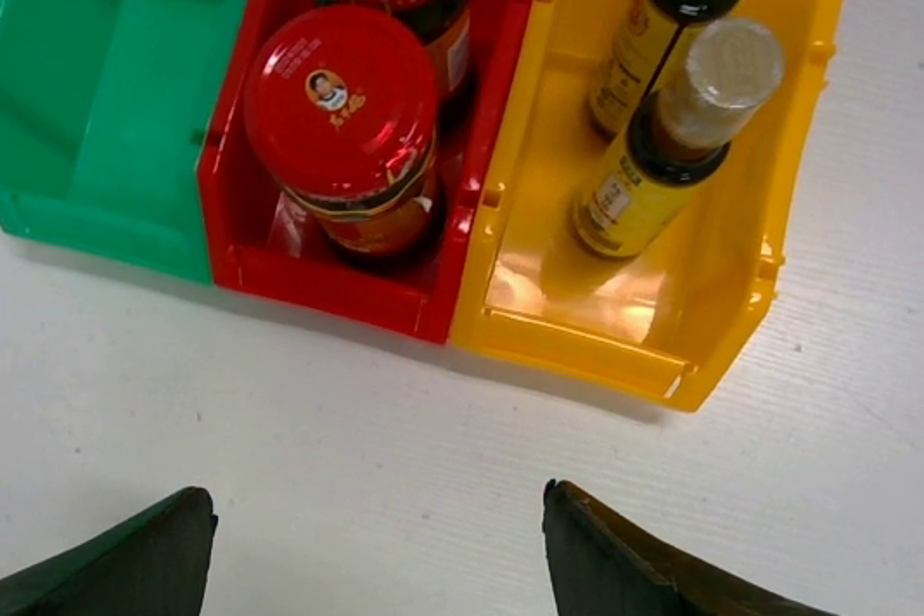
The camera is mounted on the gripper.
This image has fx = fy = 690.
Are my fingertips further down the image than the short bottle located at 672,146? Yes
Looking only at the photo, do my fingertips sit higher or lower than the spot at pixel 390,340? Lower
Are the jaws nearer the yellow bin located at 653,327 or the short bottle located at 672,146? The short bottle
